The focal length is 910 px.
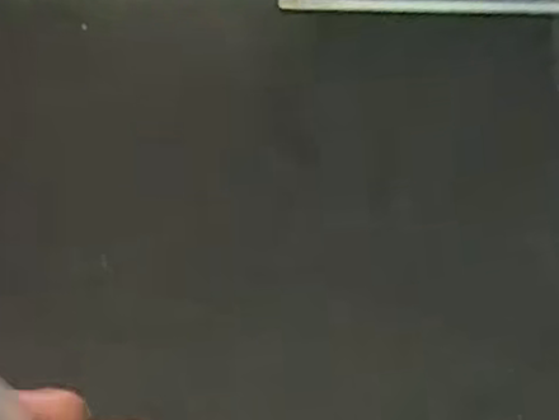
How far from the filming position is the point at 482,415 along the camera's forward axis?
39.0 centimetres

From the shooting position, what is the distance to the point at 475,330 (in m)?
0.41

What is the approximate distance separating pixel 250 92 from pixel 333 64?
4.9 centimetres

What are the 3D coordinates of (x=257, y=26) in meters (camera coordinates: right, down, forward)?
(-0.013, -0.108, 0.545)

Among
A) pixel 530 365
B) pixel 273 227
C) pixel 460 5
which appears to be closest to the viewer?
pixel 530 365

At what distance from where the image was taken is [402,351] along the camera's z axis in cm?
41.3

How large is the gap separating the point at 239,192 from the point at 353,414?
0.438 ft

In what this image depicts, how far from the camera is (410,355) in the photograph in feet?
1.35

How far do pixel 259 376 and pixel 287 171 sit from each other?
11.5cm

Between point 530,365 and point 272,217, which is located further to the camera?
point 272,217

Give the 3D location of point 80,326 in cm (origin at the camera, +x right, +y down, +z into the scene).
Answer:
(-8.9, 5.3, 42.7)

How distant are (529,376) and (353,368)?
0.08 m

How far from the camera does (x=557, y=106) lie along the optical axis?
476mm

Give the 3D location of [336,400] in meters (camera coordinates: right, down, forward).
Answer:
(0.025, 0.085, 0.409)

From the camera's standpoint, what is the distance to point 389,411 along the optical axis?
15.82 inches

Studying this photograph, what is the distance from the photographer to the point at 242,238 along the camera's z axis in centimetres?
45.7

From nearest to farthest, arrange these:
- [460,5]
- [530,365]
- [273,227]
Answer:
[530,365] < [273,227] < [460,5]

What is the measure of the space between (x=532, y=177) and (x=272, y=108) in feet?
0.48

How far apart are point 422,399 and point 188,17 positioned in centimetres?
28.3

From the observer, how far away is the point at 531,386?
0.39 meters

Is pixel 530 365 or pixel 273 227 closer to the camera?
pixel 530 365

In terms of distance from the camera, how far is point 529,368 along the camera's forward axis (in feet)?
1.29

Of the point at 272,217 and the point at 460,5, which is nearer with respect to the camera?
the point at 272,217
